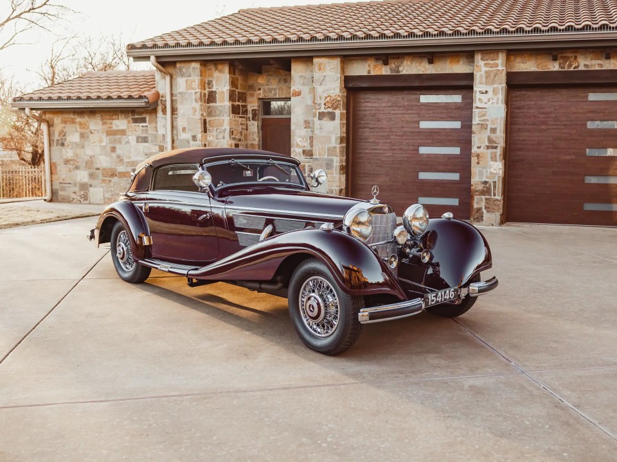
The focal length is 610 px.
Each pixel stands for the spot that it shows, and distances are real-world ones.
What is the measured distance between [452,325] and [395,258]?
817 millimetres

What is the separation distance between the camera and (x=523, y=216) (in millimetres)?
12242

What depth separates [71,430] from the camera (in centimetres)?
309

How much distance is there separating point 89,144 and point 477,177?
928cm

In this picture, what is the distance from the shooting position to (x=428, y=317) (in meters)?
5.33

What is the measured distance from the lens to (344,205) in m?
4.91

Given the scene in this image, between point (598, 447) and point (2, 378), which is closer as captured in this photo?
point (598, 447)

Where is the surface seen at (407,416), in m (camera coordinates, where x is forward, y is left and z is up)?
(3.27, -0.53, -1.00)

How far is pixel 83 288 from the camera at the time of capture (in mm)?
6301

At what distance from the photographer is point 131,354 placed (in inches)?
169

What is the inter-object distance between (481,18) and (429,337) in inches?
383

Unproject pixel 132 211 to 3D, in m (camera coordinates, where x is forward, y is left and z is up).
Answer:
(6.43, 1.87, 0.21)

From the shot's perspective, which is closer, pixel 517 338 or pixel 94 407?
pixel 94 407

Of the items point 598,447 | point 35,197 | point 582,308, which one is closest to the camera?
point 598,447

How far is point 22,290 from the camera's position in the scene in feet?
20.4

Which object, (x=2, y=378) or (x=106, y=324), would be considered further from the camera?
(x=106, y=324)

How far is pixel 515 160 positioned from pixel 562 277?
18.6 feet

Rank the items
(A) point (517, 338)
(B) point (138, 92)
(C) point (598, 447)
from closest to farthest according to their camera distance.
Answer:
1. (C) point (598, 447)
2. (A) point (517, 338)
3. (B) point (138, 92)

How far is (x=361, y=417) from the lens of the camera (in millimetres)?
3254

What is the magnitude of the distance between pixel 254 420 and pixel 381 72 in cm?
1036

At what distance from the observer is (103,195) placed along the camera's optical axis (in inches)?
587

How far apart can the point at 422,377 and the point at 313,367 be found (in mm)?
716

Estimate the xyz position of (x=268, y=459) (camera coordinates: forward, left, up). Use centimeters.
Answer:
(281, 18, -106)
